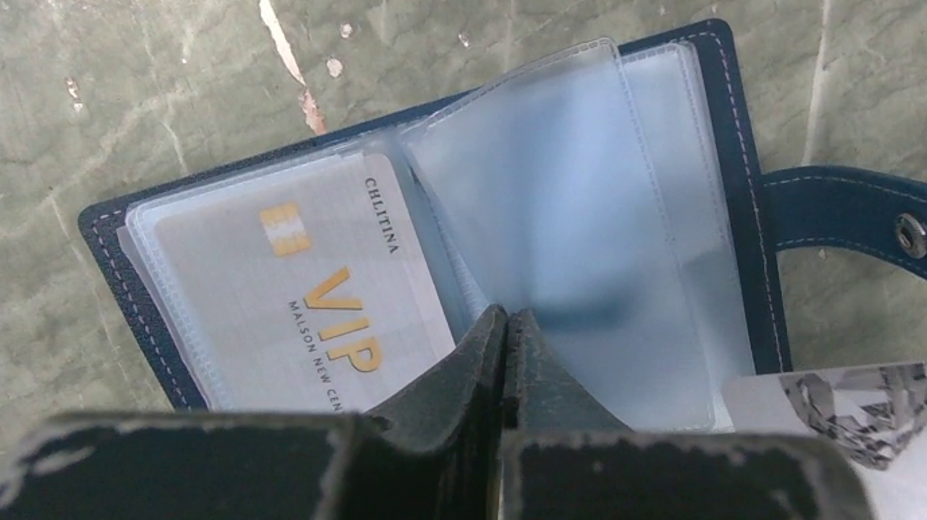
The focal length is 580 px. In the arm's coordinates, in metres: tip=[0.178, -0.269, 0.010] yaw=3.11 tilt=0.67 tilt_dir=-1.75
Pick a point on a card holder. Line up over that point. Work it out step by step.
Card holder: at (723, 218)
Spot straight below the gripper: (508, 313)
Offset right in the image ≈ 0.053 m
Offset up in the image ≈ 0.026 m
Image right, in the arm's axes = (cos(yaw), sin(yaw)) = (cos(3.11), sin(3.11)) = (-1.000, 0.032)
Image up, in the arm's axes = (-sin(yaw), cos(yaw)) = (-0.032, -1.000)
Move = offset right * image right + offset up * image up = 0.053 * (-1.000, 0.032) + 0.026 * (-0.032, -1.000) = (-0.054, -0.024) m
Target = tip + move = (0.178, -0.269) + (-0.054, -0.024) = (0.124, -0.293) m
Length of the move = sqrt((-0.054)^2 + (-0.024)^2) = 0.059 m
Lined up to begin with (within 0.02 m)? 0.059 >= 0.02, so no
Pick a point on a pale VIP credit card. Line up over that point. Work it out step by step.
Pale VIP credit card: at (284, 258)
Spot straight below the gripper: (508, 313)
Offset right in the image ≈ -0.054 m
Offset up in the image ≈ 0.018 m
Image right, in the arm's axes = (cos(yaw), sin(yaw)) = (cos(3.11), sin(3.11)) = (-1.000, 0.032)
Image up, in the arm's axes = (-sin(yaw), cos(yaw)) = (-0.032, -1.000)
Move = offset right * image right + offset up * image up = -0.054 * (-1.000, 0.032) + 0.018 * (-0.032, -1.000) = (0.053, -0.020) m
Target = tip + move = (0.178, -0.269) + (0.053, -0.020) = (0.231, -0.289) m
Length of the move = sqrt(0.053^2 + (-0.020)^2) = 0.057 m
Lined up to begin with (within 0.02 m)? 0.057 >= 0.02, so no
